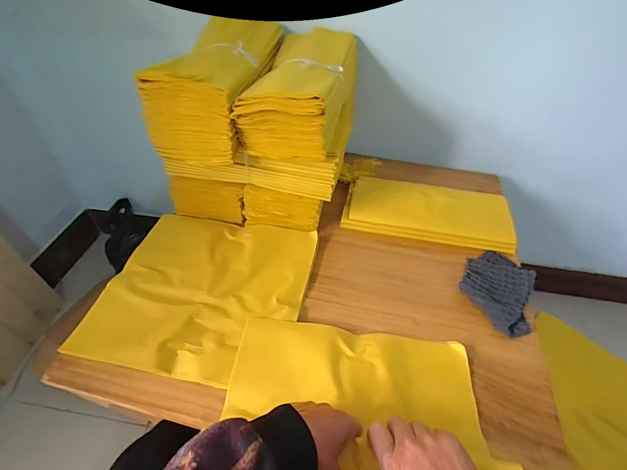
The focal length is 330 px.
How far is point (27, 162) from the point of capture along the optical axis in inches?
38.66

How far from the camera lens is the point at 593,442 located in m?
0.65

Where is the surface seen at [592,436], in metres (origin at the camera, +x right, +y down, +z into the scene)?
(0.549, 0.396, 0.654)

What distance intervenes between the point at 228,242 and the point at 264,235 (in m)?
0.07

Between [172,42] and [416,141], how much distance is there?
1.05m

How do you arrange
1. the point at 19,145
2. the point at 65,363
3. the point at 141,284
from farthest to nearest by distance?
the point at 19,145
the point at 141,284
the point at 65,363

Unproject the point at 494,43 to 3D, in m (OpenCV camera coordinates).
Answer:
(0.518, -0.548, 0.951)

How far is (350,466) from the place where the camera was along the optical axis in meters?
0.33

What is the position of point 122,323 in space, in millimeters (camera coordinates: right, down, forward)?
(-279, 129, 485)

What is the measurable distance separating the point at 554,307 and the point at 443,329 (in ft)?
2.47

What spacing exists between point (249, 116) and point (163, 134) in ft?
0.48

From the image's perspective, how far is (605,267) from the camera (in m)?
0.97

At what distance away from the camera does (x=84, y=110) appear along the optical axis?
1.12 meters

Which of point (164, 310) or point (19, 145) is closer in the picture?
point (164, 310)

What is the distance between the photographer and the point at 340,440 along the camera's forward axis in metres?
0.32

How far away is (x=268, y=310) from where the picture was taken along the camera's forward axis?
50.6 centimetres

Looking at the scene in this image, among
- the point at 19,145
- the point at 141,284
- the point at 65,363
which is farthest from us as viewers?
the point at 19,145

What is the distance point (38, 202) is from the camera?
1009mm

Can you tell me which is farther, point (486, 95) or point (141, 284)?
point (486, 95)

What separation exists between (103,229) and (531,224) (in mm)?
1458

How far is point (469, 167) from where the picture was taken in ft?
3.65

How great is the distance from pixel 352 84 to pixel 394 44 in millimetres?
494

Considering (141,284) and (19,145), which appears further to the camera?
(19,145)
